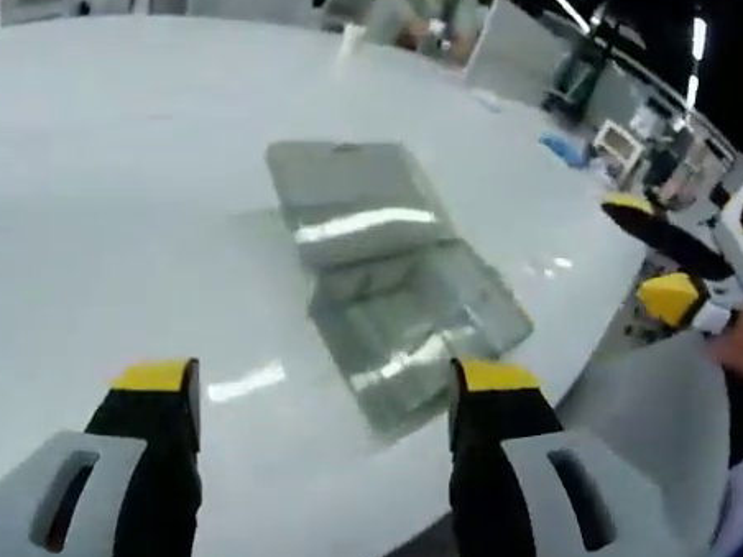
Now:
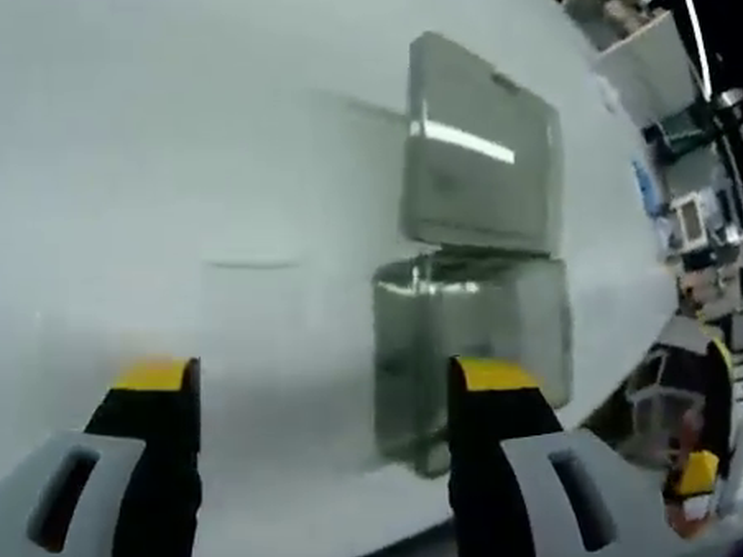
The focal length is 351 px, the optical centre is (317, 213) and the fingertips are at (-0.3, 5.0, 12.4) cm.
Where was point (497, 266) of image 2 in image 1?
[405, 262]
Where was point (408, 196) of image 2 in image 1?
[299, 246]
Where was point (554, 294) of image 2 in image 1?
[471, 263]
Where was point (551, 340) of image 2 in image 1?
[489, 296]
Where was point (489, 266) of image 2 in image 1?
[397, 264]
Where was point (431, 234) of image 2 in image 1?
[328, 261]
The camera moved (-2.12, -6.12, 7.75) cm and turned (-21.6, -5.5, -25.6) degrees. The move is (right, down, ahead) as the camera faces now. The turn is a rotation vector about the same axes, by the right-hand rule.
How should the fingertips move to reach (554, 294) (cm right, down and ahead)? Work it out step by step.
Same point in image 1: (471, 263)
Lens distortion: too large to triangulate
Estimated depth ≈ 22.0 cm
Right of the camera ≈ 18.3 cm
Down from the camera ≈ 6.3 cm
From the fingertips = (right, down, depth) − fingertips = (18.3, 6.3, 22.0) − (-0.3, 5.0, 12.4) = (18.6, 1.3, 9.6) cm
Between the fingers? no
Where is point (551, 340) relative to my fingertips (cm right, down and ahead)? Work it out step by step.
Same point in image 1: (489, 296)
Lens distortion: too large to triangulate
Estimated depth ≈ 21.5 cm
Right of the camera ≈ 18.2 cm
Down from the camera ≈ 9.9 cm
From the fingertips = (right, down, depth) − fingertips = (18.2, 9.9, 21.5) − (-0.3, 5.0, 12.4) = (18.5, 4.9, 9.1) cm
Between the fingers? no
